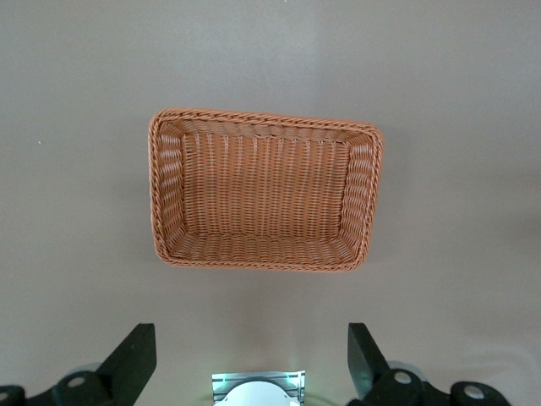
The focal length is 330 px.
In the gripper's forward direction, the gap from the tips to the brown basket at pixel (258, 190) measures 40 cm.
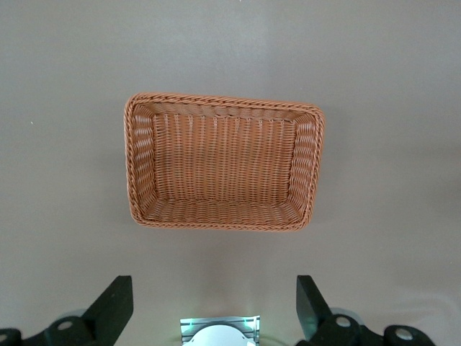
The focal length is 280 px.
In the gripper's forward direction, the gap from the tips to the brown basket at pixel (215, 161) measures 40 cm.
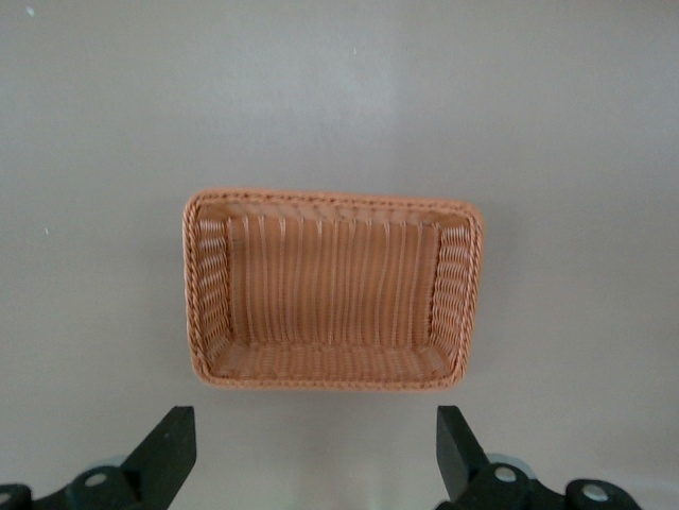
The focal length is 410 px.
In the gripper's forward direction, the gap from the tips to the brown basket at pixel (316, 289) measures 38 cm.
